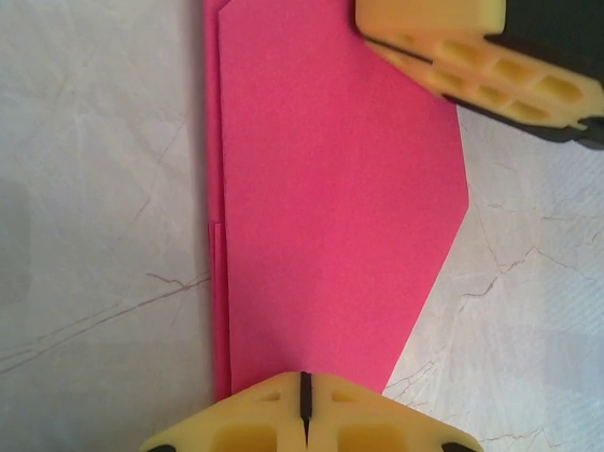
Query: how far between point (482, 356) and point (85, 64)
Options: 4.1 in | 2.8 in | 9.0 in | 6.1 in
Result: 6.1 in
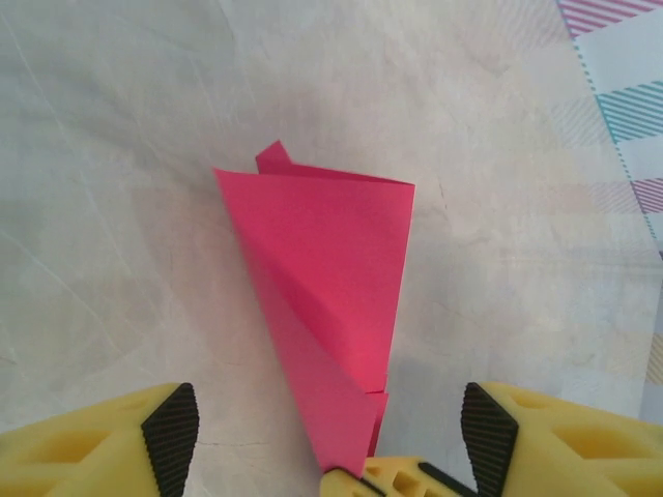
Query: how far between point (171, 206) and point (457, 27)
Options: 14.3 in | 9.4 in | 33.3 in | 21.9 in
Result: 9.4 in
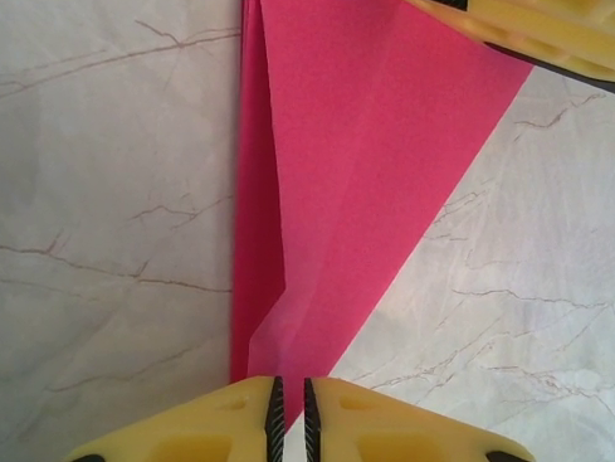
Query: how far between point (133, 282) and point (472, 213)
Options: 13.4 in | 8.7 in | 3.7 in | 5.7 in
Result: 3.7 in
